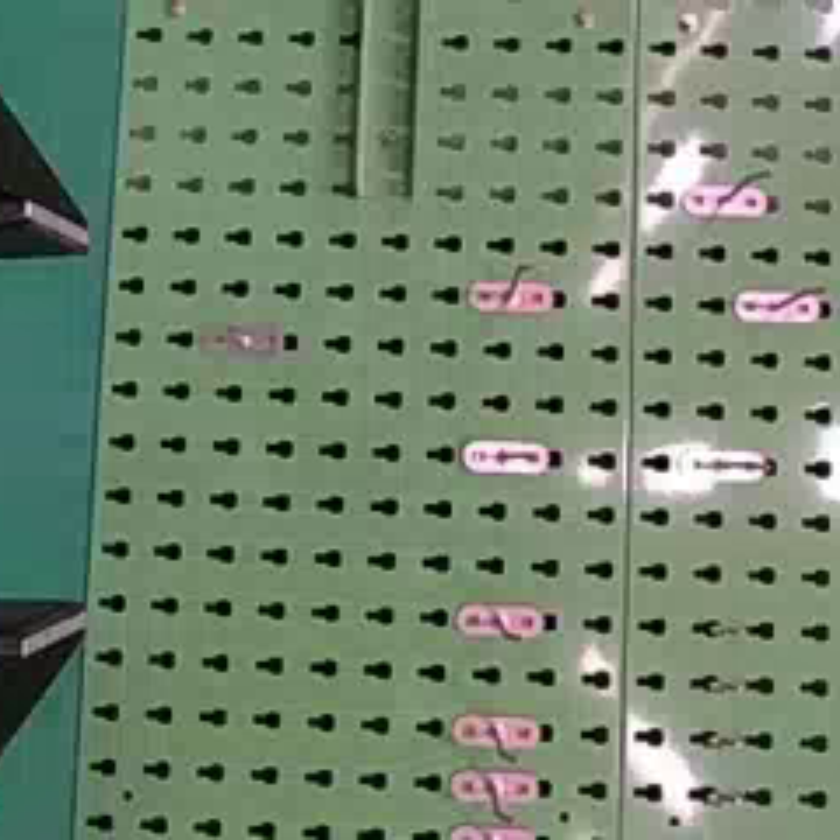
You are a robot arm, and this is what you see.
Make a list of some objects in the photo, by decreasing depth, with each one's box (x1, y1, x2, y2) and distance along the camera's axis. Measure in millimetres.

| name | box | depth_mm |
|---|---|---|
| pink pegboard hook | [682, 186, 770, 220] | 815 |
| pink pegboard hook | [469, 266, 556, 315] | 813 |
| pink pegboard hook | [735, 287, 830, 326] | 807 |
| pink pegboard hook | [462, 441, 560, 476] | 804 |
| pink pegboard hook | [679, 448, 777, 483] | 800 |
| pink pegboard hook | [455, 602, 546, 640] | 795 |
| pink pegboard hook | [452, 714, 542, 760] | 789 |
| pink pegboard hook | [452, 770, 539, 816] | 786 |

